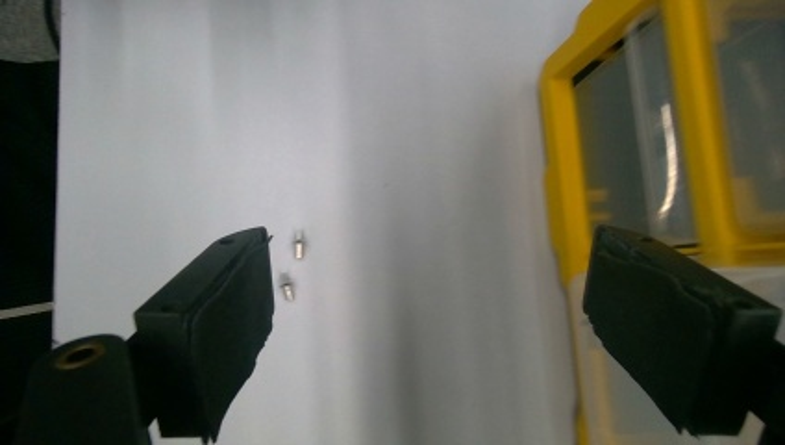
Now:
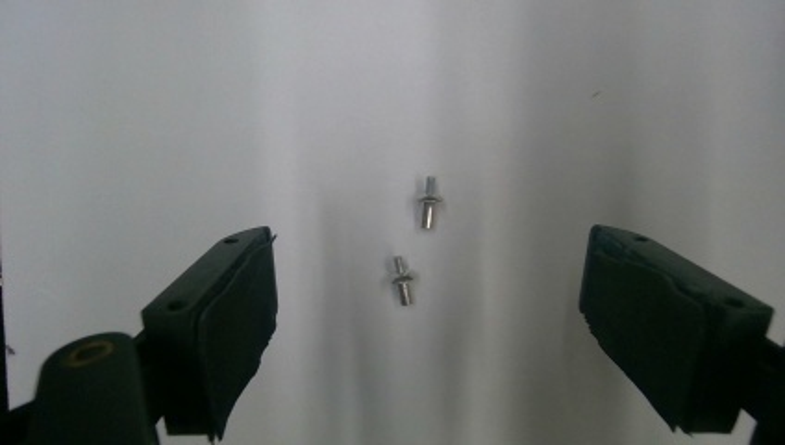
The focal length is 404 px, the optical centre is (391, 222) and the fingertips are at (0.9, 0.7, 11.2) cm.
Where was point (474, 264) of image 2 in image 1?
[327, 276]
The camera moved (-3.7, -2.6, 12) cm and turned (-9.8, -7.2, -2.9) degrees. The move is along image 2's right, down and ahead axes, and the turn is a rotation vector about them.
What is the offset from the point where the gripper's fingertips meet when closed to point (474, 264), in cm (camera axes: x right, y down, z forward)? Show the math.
Match in image 1: (327, 276)
Lens distortion: small
Corrected for the turn = (327, 276) rotated by (9.8, 7.2, 2.9) degrees = (378, 204)
Shift in x = 378 - 474 = -96 px
Pixels from centre = 378 - 391 = -13 px
Depth = (focal length * move right - pixels from centre * move ahead) / shift = (404 * (-3.7) - (-13) * 12) / (-96) = (-1494.8 - (-156)) / (-96) = -1338.8 / (-96) = 13.9 cm
Right of the camera = (x - centre x) * depth / focal length = (474 - 391) * 13.9 / 404 = 2.9 cm
Down from the camera = (y - centre y) * depth / focal length = (264 - 222) * 13.9 / 404 = 1.4 cm
Offset = (right, down, depth) - fingertips = (2.9, 1.4, 13.9) - (0.9, 0.7, 11.2) = (2.0, 0.7, 2.7) cm
If I closed now, would that point be between the fingertips? no
